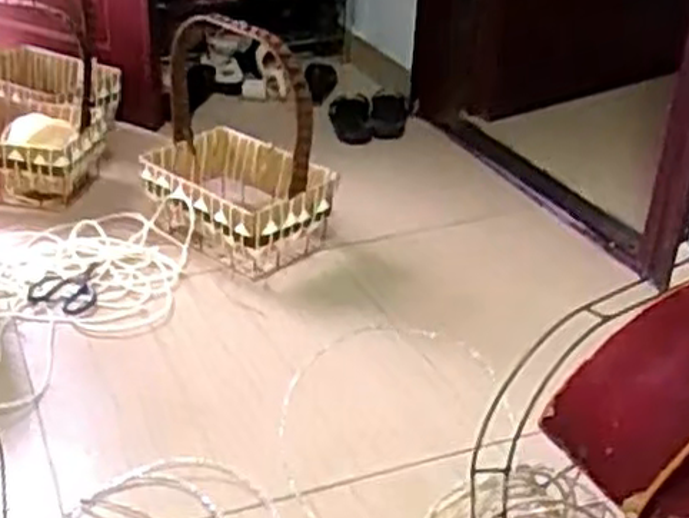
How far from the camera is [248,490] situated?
4.125 feet

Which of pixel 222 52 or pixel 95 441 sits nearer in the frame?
pixel 95 441

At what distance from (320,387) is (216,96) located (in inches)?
55.12

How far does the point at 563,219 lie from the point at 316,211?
1.718 ft

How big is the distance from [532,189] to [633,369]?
1.38 meters

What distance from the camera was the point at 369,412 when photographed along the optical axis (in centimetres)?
134.8

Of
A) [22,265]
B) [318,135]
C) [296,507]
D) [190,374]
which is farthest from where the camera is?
[318,135]

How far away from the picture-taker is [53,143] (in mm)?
1827

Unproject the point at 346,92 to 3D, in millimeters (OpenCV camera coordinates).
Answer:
(1, -420, 2424)

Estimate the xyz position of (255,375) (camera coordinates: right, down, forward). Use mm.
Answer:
(-139, 181, 1459)

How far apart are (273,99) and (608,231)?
91.3 cm

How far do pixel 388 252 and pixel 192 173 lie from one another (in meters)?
0.41

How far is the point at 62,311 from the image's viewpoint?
161.1 cm

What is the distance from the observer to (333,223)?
179.1 centimetres

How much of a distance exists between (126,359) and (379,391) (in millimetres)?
445

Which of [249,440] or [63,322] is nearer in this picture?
[249,440]

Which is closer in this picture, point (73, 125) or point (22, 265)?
point (22, 265)

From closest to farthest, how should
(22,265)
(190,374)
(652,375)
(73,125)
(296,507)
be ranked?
(652,375)
(296,507)
(190,374)
(22,265)
(73,125)

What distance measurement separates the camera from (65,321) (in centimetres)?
158.7

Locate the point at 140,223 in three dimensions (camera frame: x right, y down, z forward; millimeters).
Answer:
(-400, -69, 1828)

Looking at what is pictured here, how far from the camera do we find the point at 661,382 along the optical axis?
65.0cm

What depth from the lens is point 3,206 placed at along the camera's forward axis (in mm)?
1938

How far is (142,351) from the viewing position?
5.071 feet
